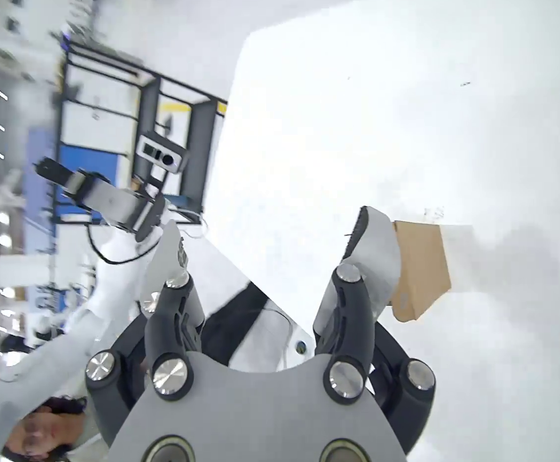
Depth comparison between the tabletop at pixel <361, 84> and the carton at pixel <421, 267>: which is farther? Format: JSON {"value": "tabletop"}
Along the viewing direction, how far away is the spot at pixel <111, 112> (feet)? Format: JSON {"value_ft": 10.0}
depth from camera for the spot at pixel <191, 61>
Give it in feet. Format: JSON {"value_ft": 7.4}
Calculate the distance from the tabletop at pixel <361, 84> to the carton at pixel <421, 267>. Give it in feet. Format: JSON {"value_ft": 1.0}
